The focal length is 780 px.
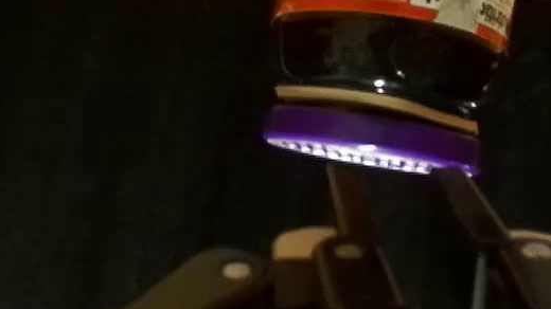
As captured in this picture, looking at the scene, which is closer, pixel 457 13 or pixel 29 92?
pixel 457 13

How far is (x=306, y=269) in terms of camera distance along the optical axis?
126 millimetres

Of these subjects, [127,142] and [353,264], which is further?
[127,142]

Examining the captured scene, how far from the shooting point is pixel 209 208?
68.7 centimetres

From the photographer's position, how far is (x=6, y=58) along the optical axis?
707 millimetres

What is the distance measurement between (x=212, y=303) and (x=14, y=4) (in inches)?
25.97

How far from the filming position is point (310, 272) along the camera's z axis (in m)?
0.125

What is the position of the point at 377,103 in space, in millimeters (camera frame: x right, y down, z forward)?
(28, -14, 212)

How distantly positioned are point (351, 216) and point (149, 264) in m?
0.567

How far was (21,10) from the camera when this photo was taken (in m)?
0.708

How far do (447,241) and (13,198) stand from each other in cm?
60.6

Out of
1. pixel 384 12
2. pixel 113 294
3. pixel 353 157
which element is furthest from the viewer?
pixel 113 294

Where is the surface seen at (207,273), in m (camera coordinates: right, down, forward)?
(-0.010, 0.018, 0.119)

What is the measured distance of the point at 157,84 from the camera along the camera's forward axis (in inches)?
27.40

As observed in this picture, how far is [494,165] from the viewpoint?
671mm

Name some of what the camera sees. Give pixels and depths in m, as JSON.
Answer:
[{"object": "elastic", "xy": [375, 102], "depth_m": 0.212}]

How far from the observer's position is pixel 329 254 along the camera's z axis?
127mm

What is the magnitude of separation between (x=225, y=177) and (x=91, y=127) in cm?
13.0
